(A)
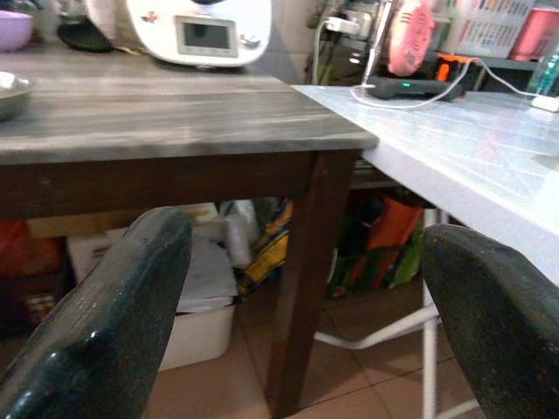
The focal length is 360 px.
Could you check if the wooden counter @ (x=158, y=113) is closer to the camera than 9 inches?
No.
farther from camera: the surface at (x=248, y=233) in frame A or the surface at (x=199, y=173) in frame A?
The surface at (x=248, y=233) in frame A.
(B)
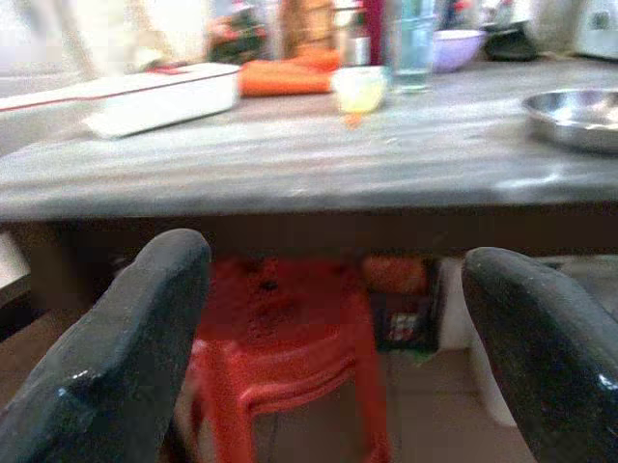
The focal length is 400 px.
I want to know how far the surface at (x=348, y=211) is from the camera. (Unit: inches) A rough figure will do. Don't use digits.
Thirteen inches.
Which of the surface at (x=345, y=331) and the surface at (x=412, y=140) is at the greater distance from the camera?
The surface at (x=345, y=331).
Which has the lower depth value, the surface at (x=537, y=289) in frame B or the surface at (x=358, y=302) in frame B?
The surface at (x=537, y=289) in frame B.
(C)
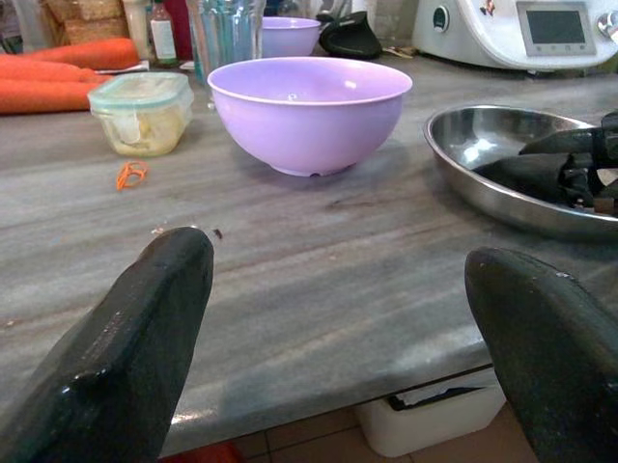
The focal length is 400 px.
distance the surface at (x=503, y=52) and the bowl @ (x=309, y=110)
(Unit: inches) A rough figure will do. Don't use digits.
Eighteen inches.
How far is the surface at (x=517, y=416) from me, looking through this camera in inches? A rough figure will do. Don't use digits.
Three inches.
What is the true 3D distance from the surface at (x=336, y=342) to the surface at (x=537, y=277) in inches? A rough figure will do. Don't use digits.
Four inches.
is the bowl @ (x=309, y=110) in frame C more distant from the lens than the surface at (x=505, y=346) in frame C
Yes.
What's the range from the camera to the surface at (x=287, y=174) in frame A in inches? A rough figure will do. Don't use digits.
Eighteen inches.
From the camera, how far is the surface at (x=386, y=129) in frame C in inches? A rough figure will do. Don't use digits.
Ten inches.
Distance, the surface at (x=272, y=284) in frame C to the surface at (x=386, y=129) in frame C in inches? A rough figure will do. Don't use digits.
Five inches.
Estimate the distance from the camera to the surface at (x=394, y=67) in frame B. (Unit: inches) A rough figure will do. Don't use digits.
Twenty-four inches.
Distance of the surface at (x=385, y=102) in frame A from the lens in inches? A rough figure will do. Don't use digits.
Twenty-seven inches.
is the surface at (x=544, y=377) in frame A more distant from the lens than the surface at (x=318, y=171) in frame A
No.
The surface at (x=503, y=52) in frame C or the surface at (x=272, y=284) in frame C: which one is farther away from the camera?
The surface at (x=503, y=52) in frame C.
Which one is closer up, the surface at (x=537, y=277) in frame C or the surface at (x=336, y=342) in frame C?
The surface at (x=537, y=277) in frame C.
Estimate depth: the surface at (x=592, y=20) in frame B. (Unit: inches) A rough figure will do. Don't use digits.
Twenty-nine inches.
